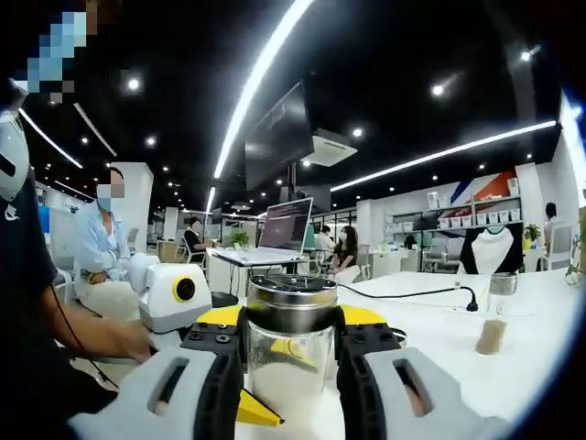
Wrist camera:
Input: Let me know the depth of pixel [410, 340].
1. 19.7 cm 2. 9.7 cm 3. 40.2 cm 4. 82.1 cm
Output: 1
